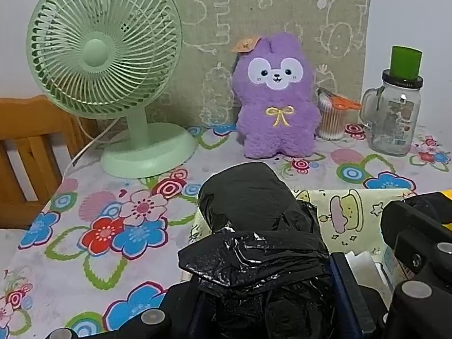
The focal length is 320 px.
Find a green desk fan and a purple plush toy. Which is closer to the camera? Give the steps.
Green desk fan: pixel (106, 29), depth ≈ 30.8 cm
Purple plush toy: pixel (271, 77), depth ≈ 49.2 cm
Depths: 30.8 < 49.2
Closer to the camera: green desk fan
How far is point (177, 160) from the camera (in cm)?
49.7
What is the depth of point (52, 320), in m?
0.24
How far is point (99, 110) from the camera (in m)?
0.38
